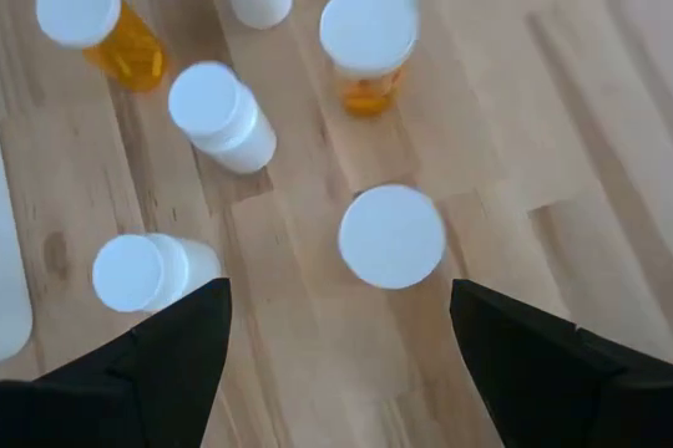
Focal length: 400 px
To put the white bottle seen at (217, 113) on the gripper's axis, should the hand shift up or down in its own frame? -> up
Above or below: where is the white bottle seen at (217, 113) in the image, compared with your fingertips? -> above
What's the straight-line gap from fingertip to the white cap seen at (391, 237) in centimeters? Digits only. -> 7.0
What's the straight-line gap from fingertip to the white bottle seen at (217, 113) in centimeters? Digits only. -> 11.7
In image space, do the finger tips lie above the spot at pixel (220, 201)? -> no
